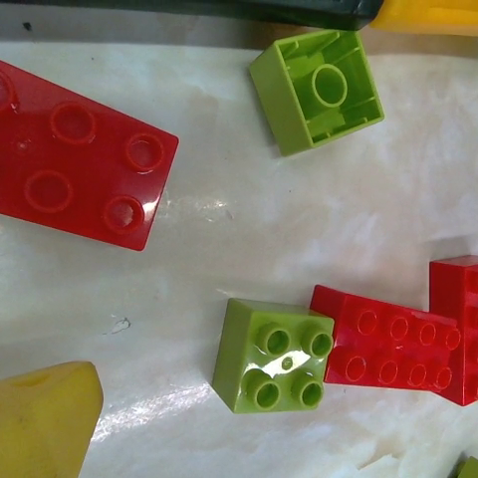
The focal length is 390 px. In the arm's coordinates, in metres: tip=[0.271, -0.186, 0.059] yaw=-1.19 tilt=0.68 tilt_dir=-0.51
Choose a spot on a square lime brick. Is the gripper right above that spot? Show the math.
Square lime brick: pixel (274, 356)
Going straight down, the gripper lands at: (246, 353)
Error right in the image ≈ 0.007 m
Error up in the image ≈ -0.001 m
Image right, in the arm's axes = (cos(yaw), sin(yaw)) = (cos(-1.19), sin(-1.19)) = (0.372, -0.928)
Image up, in the arm's axes = (-sin(yaw), cos(yaw)) = (0.928, 0.372)
Move = error right * image right + error up * image up = 0.007 * (0.372, -0.928) + (-0.001) * (0.928, 0.372) = (0.002, -0.007) m
Goal = tip + move = (0.271, -0.186) + (0.002, -0.007) = (0.273, -0.193) m
Length of the move = sqrt(0.002^2 + (-0.007)^2) = 0.007 m
Lined up (within 0.02 m)? 0.007 < 0.02, so yes
